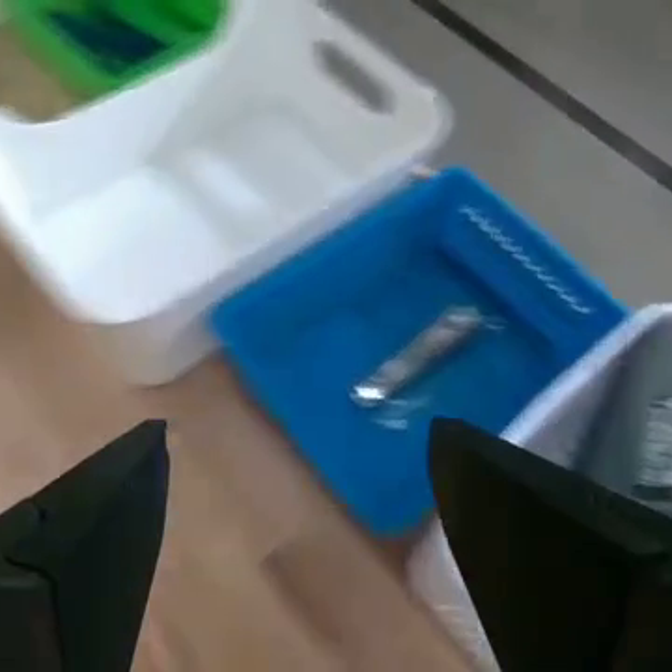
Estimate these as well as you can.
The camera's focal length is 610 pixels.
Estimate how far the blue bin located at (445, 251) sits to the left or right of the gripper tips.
right: 92 millimeters

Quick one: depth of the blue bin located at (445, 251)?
322 millimeters

